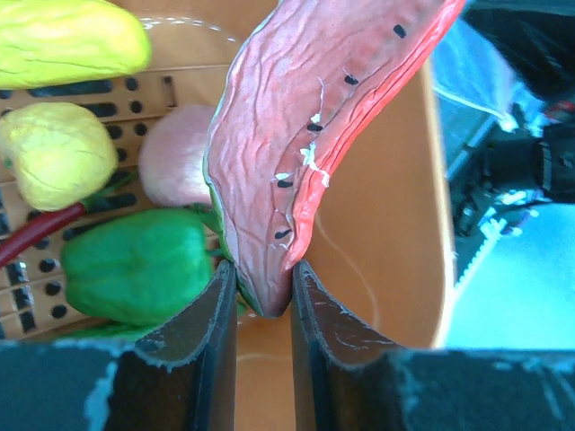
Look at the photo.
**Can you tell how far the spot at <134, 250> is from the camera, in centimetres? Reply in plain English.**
Measured from the camera, the spot at <134, 250> is 21.4 centimetres away.

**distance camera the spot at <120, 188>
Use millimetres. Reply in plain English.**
Measured from the camera, the spot at <120, 188> is 263 millimetres away.

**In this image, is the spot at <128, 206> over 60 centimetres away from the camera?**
no

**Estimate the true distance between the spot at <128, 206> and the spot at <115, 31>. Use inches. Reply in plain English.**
The vector from the spot at <128, 206> to the spot at <115, 31> has a length of 4.4 inches.

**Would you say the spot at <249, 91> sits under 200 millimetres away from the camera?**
yes

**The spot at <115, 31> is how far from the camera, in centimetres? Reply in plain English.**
The distance from the camera to the spot at <115, 31> is 22.0 centimetres.

